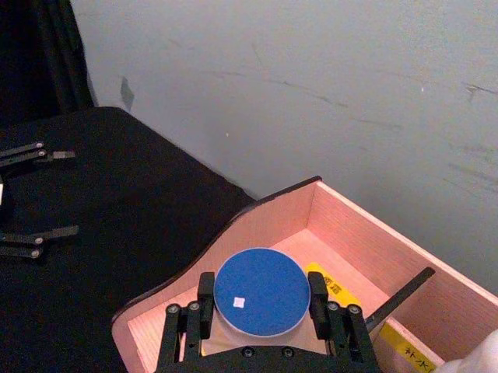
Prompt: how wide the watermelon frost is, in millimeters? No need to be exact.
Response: 46

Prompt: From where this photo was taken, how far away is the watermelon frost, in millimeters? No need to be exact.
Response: 145

